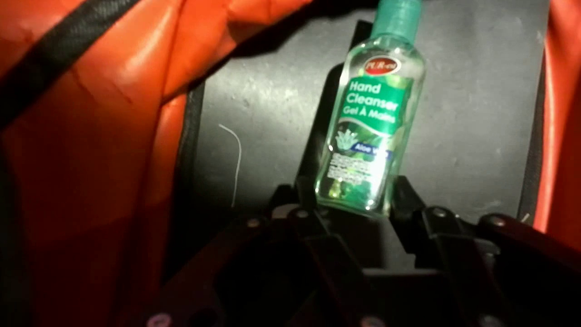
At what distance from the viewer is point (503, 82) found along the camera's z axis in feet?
0.689

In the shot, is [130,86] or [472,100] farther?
[472,100]

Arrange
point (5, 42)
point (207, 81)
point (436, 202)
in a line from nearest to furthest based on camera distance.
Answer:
point (5, 42) < point (207, 81) < point (436, 202)

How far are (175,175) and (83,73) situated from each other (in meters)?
0.069

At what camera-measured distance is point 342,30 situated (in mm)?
199

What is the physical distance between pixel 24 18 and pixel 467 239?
0.575ft

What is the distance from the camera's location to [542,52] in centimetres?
21.2

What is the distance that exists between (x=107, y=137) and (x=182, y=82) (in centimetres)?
4.1

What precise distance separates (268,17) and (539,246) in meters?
0.134

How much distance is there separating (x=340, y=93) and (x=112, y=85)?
0.101 m

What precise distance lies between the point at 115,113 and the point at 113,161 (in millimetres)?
20

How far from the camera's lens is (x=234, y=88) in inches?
7.49

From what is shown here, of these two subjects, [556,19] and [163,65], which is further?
[556,19]

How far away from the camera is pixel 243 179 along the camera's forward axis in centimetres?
19.3

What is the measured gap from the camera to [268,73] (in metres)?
0.193

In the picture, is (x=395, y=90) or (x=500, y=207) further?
(x=500, y=207)

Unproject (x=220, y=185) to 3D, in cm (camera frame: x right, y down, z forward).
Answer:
(-4.1, 1.2, 19.1)

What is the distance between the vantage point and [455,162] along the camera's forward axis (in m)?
0.208

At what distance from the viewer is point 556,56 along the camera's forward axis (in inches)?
8.47

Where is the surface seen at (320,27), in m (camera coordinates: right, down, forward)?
(0.016, -0.081, 0.197)

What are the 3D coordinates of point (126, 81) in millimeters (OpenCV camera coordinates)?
(-71, -35, 142)

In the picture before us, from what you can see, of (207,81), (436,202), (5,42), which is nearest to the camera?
(5,42)

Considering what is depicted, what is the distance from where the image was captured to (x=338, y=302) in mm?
74
